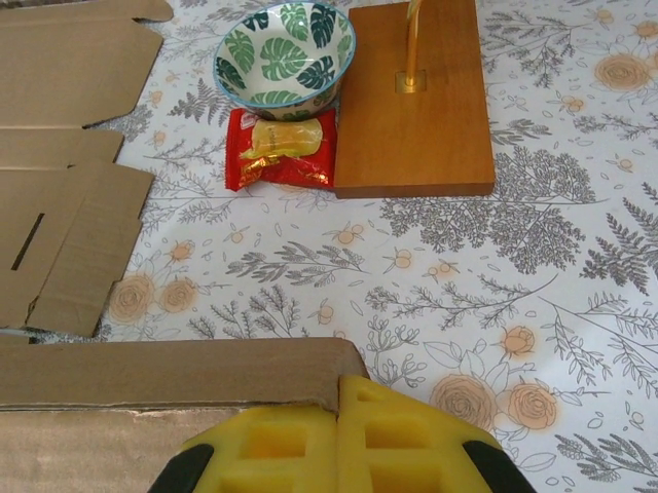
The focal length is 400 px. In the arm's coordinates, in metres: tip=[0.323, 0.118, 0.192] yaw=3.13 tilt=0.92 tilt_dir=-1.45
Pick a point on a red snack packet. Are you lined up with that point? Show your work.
Red snack packet: at (286, 153)
Spot straight below the gripper: (387, 431)
Error right in the picture ≈ -0.061 m
Error up in the picture ≈ 0.203 m
Picture right, in the arm's axes = (cos(yaw), sin(yaw)) = (cos(3.13), sin(3.13)) = (-1.000, 0.012)
Picture up, in the arm's axes = (-sin(yaw), cos(yaw)) = (-0.012, -1.000)
Move = error right × picture right + error up × picture up = -0.061 × (-1.000, 0.012) + 0.203 × (-0.012, -1.000) = (0.059, -0.204) m
Goal = tip + move = (0.323, 0.118) + (0.059, -0.204) = (0.382, -0.086) m
Length of the move = √(0.059² + (-0.204)²) = 0.212 m
Lined up (within 0.02 m)? 0.212 ≥ 0.02, so no
